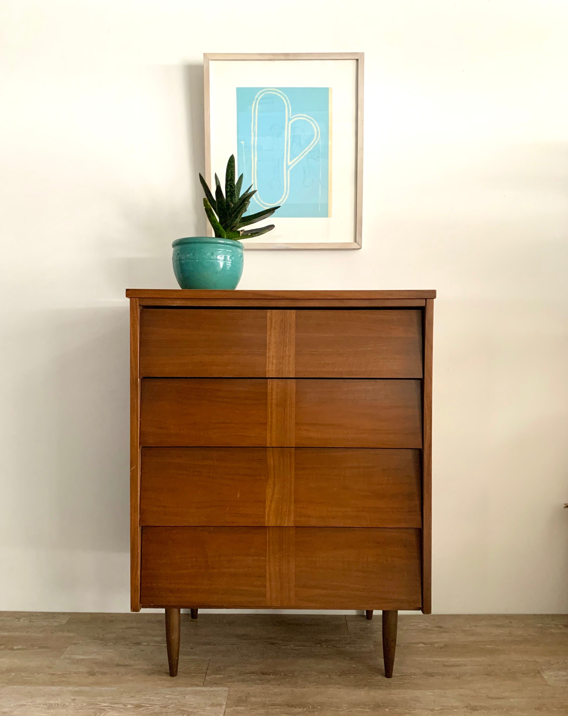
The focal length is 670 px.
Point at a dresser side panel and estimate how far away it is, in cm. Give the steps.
Location: (134, 455)
Endpoints: (134, 298), (134, 610)
Size in the image = 610 − 298 = 312 px
Physical size ≈ 86.8 cm
Distance from the camera = focal length × physical size ÷ size in the image = 670 × 86.8 ÷ 312 = 186.4 cm
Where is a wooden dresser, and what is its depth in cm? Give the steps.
Location: (281, 453)
Endpoints: (275, 293), (287, 608)
Size in the image = √((287 − 275)² + (608 − 293)²) = 315 px
Physical size ≈ 87.7 cm
Distance from the camera = focal length × physical size ÷ size in the image = 670 × 87.7 ÷ 315 = 186.5 cm
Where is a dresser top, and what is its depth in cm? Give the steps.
Location: (280, 295)
Endpoints: (126, 293), (435, 295)
Size in the image = √((435 − 126)² + (295 − 293)²) = 309 px
Physical size ≈ 84.8 cm
Distance from the camera = focal length × physical size ÷ size in the image = 670 × 84.8 ÷ 309 = 183.9 cm
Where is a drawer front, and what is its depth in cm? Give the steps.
Location: (281, 342)
Endpoints: (141, 342), (420, 344)
Size in the image = √((420 − 141)² + (344 − 342)²) = 279 px
Physical size ≈ 77.3 cm
Distance from the camera = focal length × physical size ÷ size in the image = 670 × 77.3 ÷ 279 = 185.6 cm
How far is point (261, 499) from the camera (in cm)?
186.3
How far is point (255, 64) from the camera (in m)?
2.281
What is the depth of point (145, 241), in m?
2.340
